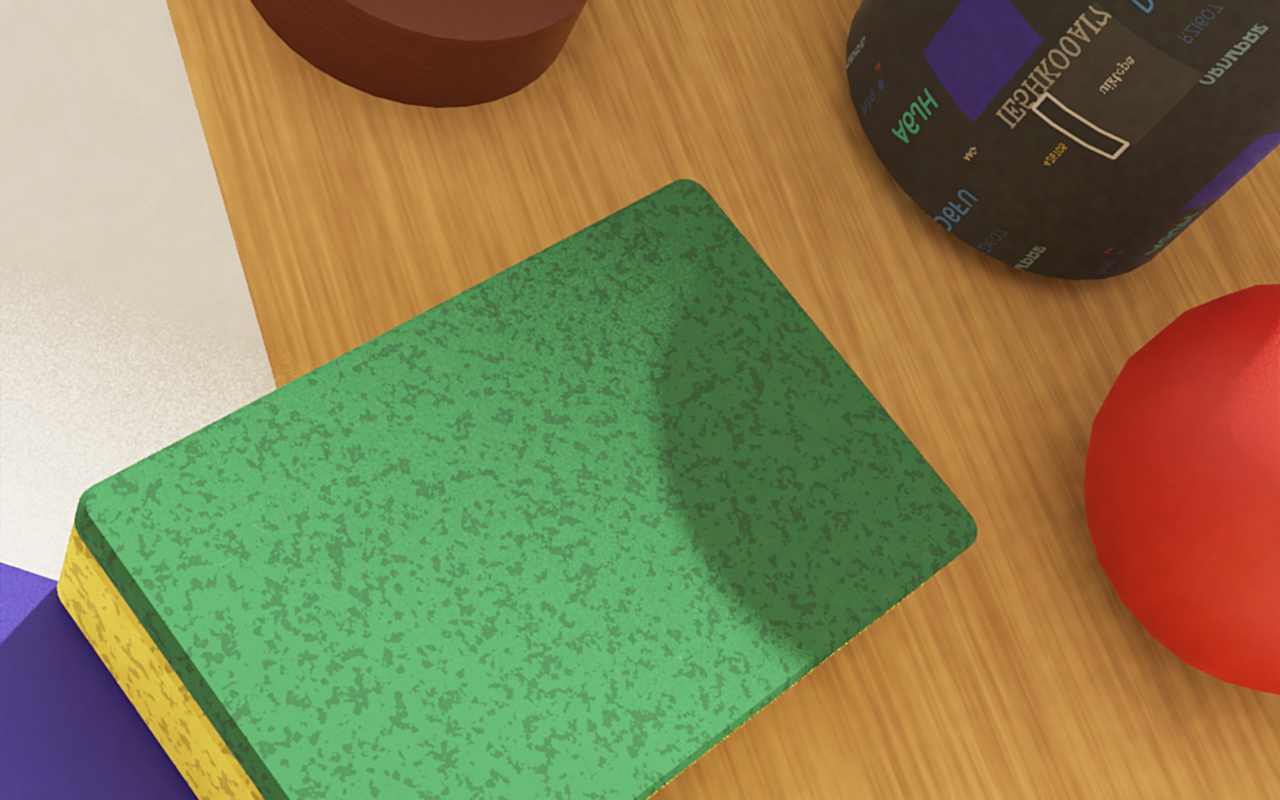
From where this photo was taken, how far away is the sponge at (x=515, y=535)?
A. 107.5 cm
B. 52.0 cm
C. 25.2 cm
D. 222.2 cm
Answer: C
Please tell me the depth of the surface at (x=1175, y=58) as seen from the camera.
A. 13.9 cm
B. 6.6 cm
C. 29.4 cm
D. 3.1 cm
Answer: C
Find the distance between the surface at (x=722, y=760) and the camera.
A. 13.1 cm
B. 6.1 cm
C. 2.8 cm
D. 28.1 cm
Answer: D
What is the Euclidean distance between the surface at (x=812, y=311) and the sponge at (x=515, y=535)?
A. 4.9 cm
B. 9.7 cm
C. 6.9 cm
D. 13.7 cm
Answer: B
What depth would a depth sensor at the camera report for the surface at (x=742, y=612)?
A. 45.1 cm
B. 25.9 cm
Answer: B
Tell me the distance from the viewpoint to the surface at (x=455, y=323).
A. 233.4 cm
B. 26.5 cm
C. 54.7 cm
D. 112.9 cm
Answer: B
